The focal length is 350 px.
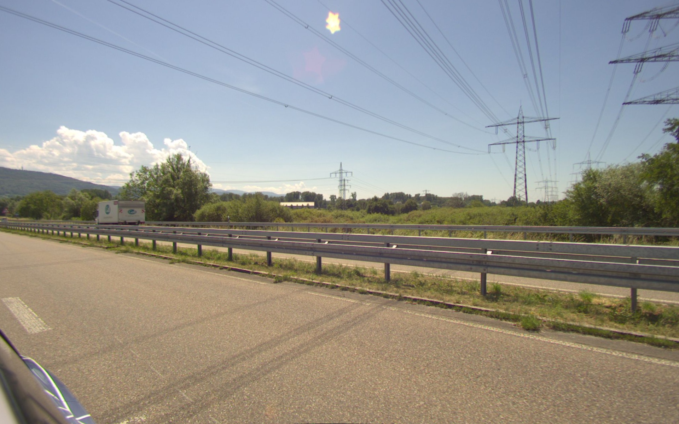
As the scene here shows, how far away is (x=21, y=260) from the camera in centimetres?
1234

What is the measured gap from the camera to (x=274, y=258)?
36.9 feet

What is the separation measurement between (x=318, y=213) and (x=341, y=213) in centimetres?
418

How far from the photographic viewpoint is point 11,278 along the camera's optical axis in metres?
8.71

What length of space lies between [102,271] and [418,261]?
8674 millimetres

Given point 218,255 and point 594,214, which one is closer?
point 218,255

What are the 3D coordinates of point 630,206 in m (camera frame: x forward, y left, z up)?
(29.24, -24.54, 0.38)

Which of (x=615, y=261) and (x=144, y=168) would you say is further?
(x=144, y=168)

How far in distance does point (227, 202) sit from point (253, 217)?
10205 millimetres

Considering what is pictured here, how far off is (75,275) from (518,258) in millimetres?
10164

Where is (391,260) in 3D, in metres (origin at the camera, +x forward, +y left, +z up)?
(6.88, -1.12, -0.95)

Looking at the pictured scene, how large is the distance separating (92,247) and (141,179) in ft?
219

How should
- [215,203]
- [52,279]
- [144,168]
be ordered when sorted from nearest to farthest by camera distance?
[52,279] → [215,203] → [144,168]

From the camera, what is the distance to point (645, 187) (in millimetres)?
25832

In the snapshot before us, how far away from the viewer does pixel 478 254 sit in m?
5.81

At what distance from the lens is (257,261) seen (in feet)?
34.0

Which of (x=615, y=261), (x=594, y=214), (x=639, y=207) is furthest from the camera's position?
(x=594, y=214)

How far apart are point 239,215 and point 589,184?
4079 centimetres

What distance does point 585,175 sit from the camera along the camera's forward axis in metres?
31.7

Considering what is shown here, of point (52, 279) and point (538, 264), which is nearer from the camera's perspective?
point (538, 264)

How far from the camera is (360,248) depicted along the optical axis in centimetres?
739

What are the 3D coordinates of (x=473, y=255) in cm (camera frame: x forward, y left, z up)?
(585, -231, -72)

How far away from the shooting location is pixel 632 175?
1030 inches
